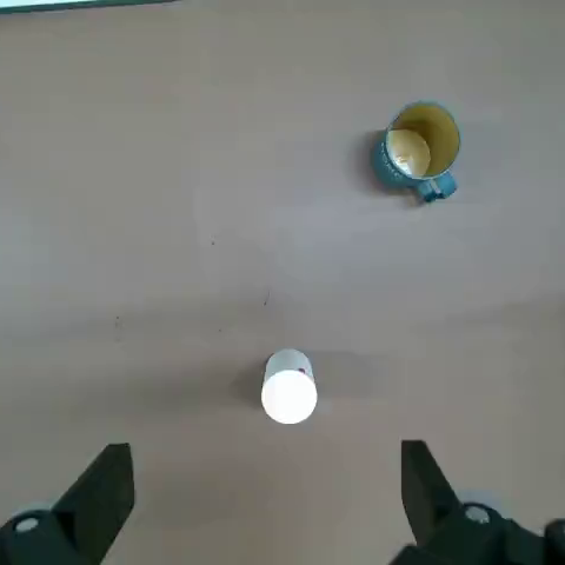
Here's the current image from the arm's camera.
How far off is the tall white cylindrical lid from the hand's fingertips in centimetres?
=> approximately 33cm
